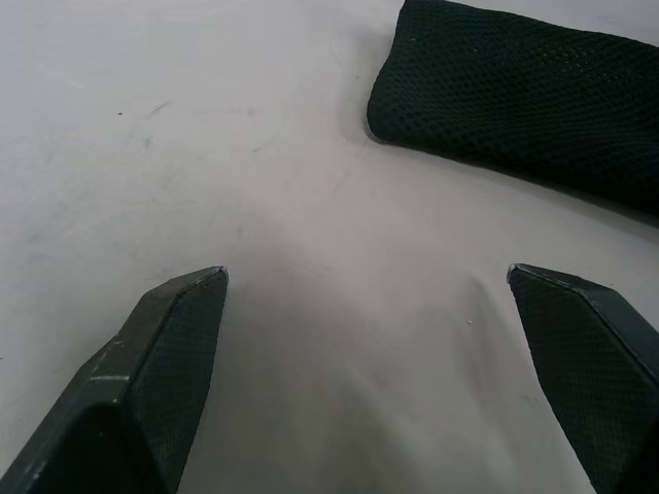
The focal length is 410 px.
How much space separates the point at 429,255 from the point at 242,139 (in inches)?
2.78

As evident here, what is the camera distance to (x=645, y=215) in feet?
0.443

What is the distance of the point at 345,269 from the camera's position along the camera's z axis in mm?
114

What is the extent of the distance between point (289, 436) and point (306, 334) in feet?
0.079

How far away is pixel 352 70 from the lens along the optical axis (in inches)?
6.11

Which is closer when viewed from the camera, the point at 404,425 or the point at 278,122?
the point at 404,425

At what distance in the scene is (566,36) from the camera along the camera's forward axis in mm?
157

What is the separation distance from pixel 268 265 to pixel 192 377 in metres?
0.042

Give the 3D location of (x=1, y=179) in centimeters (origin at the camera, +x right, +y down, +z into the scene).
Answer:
(-9.7, -2.0, 11.8)

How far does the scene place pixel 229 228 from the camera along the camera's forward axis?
117 mm

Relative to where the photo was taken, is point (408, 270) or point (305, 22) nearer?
point (408, 270)

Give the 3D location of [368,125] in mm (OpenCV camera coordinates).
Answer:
(13, -43, 142)

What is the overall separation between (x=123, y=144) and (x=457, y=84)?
0.115 meters

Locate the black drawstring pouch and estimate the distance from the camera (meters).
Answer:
(535,103), 0.142 meters

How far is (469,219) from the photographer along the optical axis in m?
0.126

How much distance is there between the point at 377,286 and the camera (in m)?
0.112

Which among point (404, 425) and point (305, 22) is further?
point (305, 22)

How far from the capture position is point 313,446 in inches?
3.58
